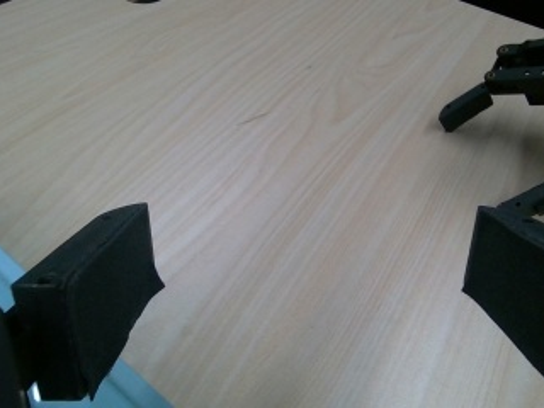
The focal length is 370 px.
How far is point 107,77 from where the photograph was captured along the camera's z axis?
0.32 metres

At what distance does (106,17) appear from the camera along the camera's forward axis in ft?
1.24

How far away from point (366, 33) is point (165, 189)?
285 mm

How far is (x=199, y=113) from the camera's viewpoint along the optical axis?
300 millimetres

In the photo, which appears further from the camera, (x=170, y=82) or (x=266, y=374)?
(x=170, y=82)

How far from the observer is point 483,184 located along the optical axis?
27.5cm

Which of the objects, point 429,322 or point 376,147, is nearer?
point 429,322

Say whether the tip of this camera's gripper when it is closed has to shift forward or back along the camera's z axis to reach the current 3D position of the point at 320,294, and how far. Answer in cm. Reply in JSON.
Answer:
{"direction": "forward", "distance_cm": 10.0}

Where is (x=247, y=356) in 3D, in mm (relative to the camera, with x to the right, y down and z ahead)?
(-13, 79, 190)

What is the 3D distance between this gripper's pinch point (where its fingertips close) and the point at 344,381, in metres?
0.11

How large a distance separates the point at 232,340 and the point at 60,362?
138 mm

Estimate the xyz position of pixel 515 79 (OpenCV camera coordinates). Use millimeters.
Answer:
(178, -91, 265)

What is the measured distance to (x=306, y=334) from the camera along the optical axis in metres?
0.20

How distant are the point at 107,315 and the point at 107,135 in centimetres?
23.5

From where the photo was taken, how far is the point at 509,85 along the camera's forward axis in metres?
0.27

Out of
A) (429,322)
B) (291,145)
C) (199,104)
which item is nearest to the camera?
(429,322)

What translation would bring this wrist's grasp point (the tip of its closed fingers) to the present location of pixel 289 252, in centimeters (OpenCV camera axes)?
(0.0, 2.2, 11.5)

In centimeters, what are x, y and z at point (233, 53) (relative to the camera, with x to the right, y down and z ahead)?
(-3.7, -14.4, 35.3)

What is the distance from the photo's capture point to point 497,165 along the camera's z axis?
0.29 metres

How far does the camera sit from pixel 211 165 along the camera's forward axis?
0.27 m

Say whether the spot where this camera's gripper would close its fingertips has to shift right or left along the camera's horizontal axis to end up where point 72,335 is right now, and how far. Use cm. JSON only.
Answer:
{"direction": "left", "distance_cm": 4.6}

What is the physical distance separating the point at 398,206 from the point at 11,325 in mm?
236

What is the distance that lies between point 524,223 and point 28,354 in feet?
0.34

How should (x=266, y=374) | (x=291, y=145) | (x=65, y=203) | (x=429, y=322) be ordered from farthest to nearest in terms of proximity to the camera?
(x=291, y=145), (x=65, y=203), (x=429, y=322), (x=266, y=374)

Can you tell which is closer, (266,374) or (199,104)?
(266,374)

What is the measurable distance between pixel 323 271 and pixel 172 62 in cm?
24.0

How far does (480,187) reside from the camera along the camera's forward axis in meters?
0.27
